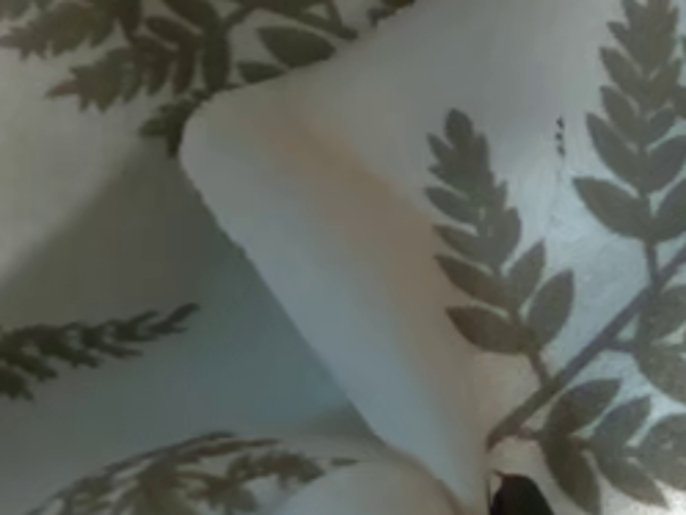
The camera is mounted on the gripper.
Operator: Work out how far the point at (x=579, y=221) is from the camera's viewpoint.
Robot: Approximately 4.2 inches.
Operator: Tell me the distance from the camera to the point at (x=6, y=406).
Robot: Approximately 4.9 inches.
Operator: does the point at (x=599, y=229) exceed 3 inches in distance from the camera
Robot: Yes.
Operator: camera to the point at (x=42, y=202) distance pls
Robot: Approximately 4.7 inches.
